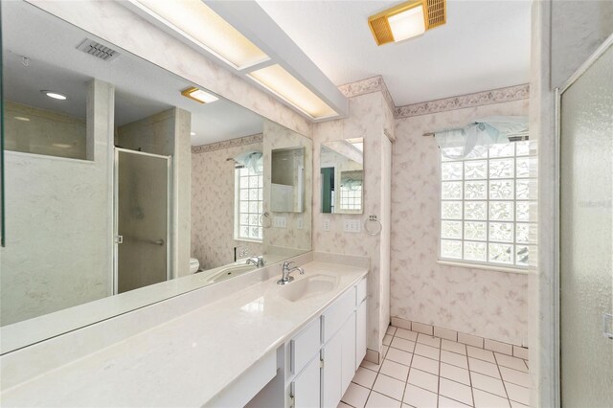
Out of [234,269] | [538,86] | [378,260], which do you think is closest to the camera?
[538,86]

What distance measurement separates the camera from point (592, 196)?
2.58 feet

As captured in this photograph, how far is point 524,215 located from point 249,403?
279cm

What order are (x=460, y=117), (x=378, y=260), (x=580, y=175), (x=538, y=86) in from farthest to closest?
(x=460, y=117), (x=378, y=260), (x=538, y=86), (x=580, y=175)

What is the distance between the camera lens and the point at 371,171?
2.16 m

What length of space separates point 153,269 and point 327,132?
1.85m

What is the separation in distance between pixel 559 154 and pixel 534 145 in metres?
0.13

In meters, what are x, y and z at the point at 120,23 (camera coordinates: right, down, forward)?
(-0.74, -0.72, 0.95)

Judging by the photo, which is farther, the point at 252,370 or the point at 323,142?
the point at 323,142

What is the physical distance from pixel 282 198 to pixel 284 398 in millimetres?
1380

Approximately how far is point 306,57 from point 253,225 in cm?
120

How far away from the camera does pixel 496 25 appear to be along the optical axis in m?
1.50

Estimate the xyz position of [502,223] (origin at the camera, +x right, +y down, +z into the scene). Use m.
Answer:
(1.98, 0.20, 2.39)

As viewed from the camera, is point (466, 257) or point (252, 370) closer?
point (252, 370)

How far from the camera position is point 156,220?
1.14 metres

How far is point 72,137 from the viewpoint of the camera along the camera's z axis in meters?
0.85

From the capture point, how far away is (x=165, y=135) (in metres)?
1.17

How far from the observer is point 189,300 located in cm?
121

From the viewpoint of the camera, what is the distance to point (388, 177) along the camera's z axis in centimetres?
261

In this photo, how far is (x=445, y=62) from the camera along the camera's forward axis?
1.91 meters

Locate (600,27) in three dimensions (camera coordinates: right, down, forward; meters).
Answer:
(1.13, -0.68, 0.91)

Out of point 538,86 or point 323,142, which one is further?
point 323,142

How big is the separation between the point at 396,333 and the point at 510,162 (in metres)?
2.15
